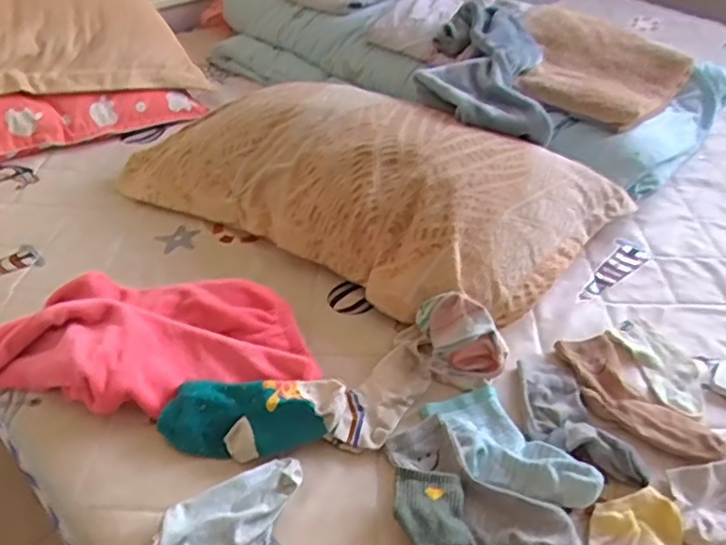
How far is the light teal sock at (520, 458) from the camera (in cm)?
64.8
